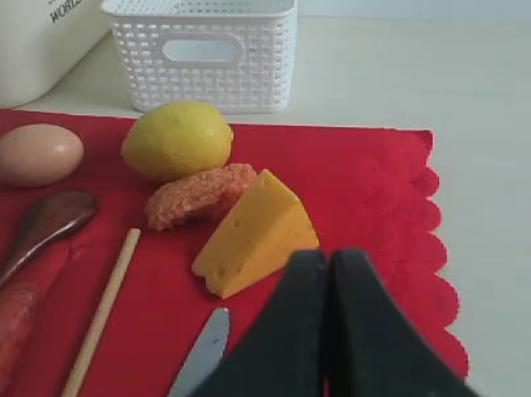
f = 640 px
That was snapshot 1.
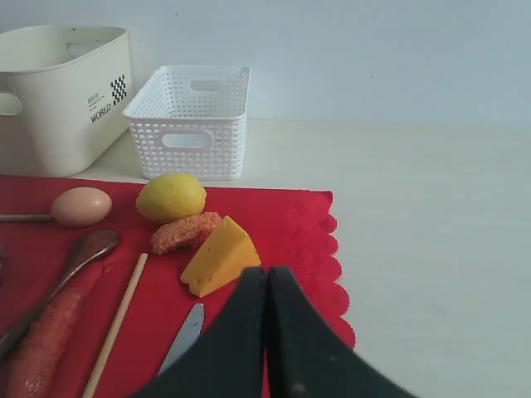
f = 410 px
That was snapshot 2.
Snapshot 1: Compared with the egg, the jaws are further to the right in the image.
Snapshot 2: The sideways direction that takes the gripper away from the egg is right.
